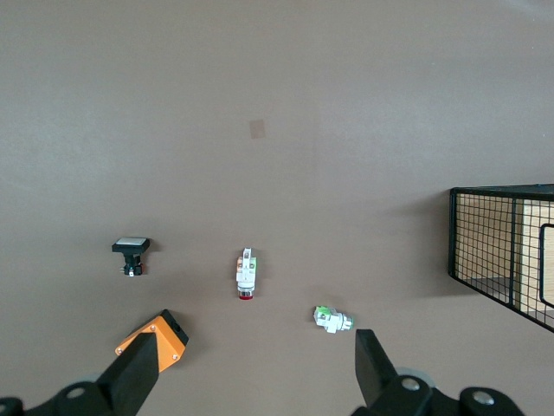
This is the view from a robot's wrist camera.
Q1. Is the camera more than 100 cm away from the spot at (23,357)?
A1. No

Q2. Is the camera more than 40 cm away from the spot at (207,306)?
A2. Yes

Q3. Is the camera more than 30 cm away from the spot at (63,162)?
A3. Yes

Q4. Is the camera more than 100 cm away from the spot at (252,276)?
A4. No

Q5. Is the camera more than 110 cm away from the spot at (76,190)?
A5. No

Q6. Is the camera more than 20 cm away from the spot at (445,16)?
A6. Yes

